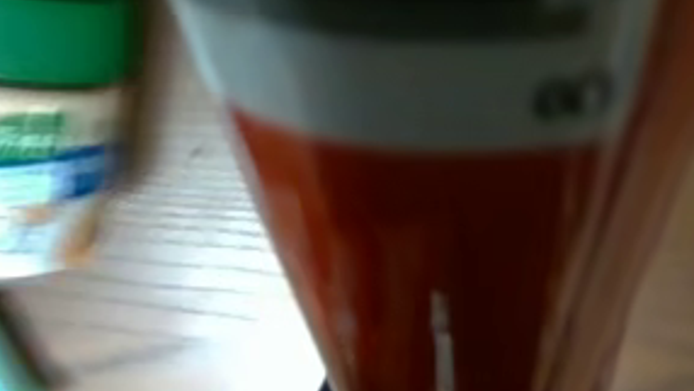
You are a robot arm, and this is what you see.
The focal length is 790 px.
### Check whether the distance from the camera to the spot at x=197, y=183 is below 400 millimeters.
Yes

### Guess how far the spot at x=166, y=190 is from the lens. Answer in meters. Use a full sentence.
The z-distance from the camera to the spot at x=166, y=190 is 0.285 meters.

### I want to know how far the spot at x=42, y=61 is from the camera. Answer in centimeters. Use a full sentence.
The spot at x=42, y=61 lies at roughly 21.4 centimeters from the camera.

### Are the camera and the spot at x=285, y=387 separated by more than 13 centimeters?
Yes

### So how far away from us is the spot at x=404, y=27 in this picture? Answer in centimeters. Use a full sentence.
The spot at x=404, y=27 is at a depth of 9.7 centimeters.

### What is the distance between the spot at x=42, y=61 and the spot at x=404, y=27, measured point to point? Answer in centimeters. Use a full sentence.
The direct distance between the spot at x=42, y=61 and the spot at x=404, y=27 works out to 14.7 centimeters.

